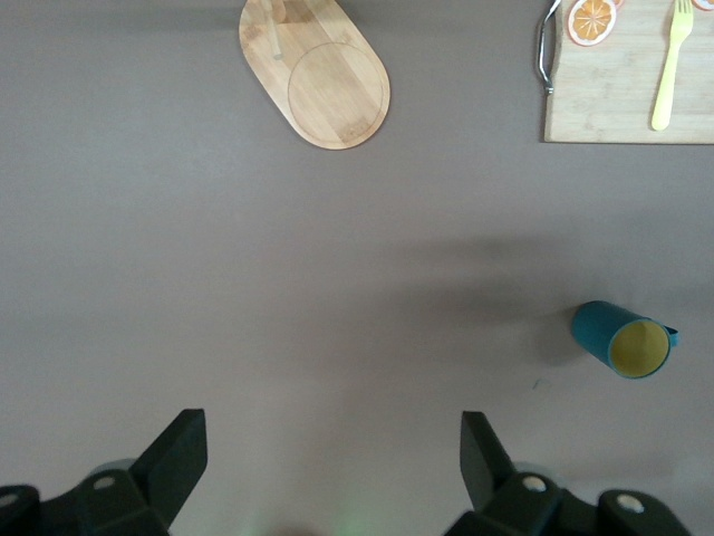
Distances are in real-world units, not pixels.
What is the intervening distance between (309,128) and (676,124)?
0.483m

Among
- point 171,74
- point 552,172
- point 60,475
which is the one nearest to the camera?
point 171,74

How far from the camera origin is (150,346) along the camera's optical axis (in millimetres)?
613

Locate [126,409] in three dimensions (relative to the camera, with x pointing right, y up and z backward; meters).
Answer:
(-0.344, -0.201, -0.632)

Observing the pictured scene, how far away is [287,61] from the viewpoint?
534 mm

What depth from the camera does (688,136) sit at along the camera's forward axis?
1.874 feet

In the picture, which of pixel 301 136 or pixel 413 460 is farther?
pixel 413 460

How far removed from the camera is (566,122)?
559 millimetres

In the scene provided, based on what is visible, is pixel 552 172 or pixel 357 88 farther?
pixel 552 172

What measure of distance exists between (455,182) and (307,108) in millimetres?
218

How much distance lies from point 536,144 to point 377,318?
32.2cm

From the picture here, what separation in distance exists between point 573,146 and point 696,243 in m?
0.239

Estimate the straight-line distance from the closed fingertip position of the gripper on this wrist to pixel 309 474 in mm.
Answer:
565

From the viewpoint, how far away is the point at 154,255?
58.7cm

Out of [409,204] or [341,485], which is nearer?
[409,204]

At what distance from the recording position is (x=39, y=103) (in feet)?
1.774

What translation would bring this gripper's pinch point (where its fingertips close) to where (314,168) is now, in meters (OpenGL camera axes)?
(-0.051, 0.201, -0.409)

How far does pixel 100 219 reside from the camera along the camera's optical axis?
573 millimetres

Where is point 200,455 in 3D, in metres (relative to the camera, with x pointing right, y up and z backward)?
(-0.055, -0.062, -0.147)

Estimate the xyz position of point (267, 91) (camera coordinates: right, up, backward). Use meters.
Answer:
(-0.118, 0.229, -0.543)

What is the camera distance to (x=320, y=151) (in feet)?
1.866

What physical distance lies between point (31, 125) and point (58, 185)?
78mm

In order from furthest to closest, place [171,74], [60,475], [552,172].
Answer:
[60,475], [552,172], [171,74]

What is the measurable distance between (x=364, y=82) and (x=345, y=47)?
4.7 cm

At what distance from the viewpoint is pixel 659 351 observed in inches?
21.88

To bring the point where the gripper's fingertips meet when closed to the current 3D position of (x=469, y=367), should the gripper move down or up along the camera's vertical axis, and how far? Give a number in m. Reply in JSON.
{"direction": "down", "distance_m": 0.079}

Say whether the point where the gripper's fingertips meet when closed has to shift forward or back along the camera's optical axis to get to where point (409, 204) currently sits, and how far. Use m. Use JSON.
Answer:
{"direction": "forward", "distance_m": 0.425}
